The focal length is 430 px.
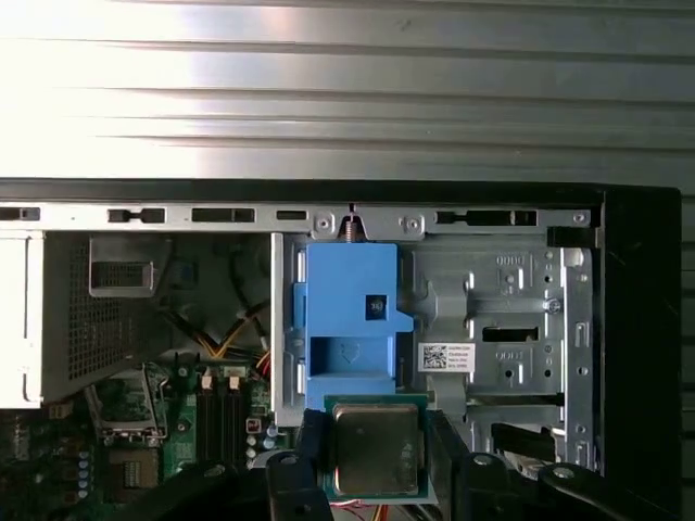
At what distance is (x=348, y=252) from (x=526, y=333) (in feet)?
0.29

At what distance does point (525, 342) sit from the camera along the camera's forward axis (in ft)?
0.64

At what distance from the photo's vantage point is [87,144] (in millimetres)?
352

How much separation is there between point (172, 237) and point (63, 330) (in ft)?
0.24

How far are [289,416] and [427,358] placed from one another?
6.6 centimetres

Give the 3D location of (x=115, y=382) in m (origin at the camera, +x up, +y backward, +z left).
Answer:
(-0.089, -0.334, 0.180)

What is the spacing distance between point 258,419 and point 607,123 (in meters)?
0.38

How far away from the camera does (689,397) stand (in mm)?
363

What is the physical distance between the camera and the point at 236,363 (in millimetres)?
340

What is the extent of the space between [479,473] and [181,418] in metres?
0.29

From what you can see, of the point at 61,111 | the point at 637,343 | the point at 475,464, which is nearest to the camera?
the point at 475,464

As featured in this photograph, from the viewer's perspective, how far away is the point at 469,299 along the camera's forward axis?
0.19 meters

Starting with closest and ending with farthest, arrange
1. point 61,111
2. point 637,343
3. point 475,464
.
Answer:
point 475,464 → point 637,343 → point 61,111

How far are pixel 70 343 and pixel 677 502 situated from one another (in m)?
0.29

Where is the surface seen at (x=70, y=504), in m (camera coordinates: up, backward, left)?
(-0.183, -0.330, 0.214)

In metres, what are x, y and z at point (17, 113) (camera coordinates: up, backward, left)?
(0.129, -0.352, 0.271)

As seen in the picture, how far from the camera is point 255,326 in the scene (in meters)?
0.34

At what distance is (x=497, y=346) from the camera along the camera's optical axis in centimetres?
19.4

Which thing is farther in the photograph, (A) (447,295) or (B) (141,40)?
(B) (141,40)

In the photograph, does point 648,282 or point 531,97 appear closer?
point 648,282

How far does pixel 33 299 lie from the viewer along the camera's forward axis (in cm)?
19.3

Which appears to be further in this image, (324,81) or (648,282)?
(324,81)

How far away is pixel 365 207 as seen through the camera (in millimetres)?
188
